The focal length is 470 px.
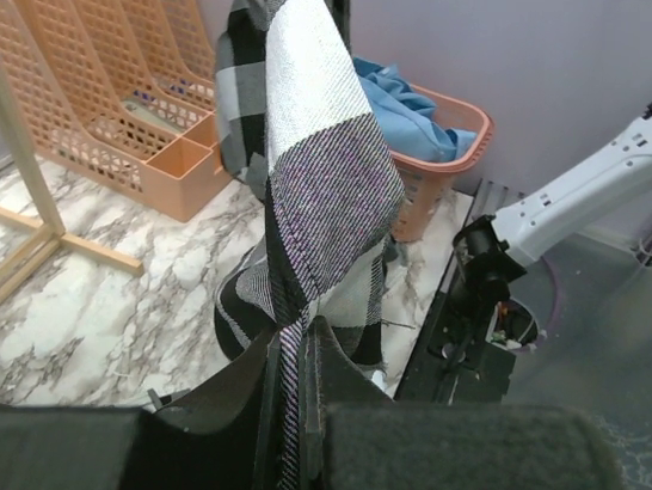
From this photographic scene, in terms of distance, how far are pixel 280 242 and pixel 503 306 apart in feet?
2.107

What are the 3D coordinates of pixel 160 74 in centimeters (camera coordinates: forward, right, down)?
(90.0, -31.6, -32.4)

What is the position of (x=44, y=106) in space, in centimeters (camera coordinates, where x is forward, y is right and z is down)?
(71.0, -42.8, -21.0)

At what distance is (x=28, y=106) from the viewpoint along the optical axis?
0.725 m

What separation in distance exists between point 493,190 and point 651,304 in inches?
12.18

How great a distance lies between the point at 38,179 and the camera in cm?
58.5

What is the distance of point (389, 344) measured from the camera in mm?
623

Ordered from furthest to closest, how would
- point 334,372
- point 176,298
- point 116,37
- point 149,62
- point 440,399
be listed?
1. point 149,62
2. point 116,37
3. point 176,298
4. point 440,399
5. point 334,372

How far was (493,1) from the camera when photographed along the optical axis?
0.687 metres

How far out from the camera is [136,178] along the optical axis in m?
0.732

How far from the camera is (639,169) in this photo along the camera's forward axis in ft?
1.542

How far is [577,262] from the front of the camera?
2.516 feet

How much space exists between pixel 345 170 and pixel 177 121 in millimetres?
779

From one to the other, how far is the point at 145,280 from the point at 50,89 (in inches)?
12.28

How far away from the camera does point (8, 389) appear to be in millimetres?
518

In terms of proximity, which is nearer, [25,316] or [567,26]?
[25,316]

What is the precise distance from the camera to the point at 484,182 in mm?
875

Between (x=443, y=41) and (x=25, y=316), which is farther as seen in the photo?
(x=443, y=41)

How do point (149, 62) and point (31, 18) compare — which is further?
point (149, 62)

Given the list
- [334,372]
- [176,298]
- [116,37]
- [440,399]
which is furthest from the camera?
[116,37]

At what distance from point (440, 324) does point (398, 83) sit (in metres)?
0.370

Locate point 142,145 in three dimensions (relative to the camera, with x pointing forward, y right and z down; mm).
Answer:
(788, -309, -167)

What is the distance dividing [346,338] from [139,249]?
1.976 feet
